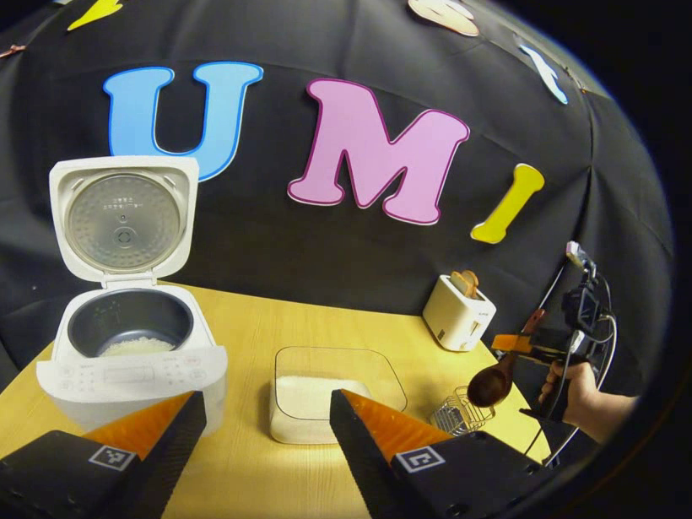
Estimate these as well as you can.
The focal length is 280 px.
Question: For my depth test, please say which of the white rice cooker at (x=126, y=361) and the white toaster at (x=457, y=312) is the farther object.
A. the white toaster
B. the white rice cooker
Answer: A

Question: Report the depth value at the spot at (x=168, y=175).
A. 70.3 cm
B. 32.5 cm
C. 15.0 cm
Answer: B

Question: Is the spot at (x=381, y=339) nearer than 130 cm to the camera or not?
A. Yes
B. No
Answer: A

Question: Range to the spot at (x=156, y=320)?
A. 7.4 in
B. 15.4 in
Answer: B

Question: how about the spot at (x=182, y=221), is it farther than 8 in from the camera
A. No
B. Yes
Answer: B

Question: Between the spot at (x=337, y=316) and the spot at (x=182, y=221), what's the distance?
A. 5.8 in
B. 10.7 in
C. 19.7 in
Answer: C

